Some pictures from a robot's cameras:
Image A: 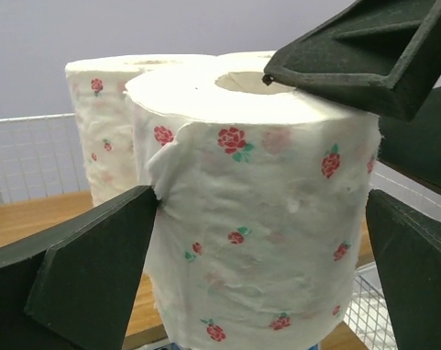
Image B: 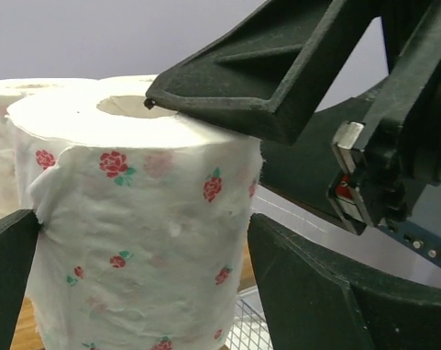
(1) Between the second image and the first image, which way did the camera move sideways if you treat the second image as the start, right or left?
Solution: left
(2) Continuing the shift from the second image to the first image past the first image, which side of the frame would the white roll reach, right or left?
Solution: right
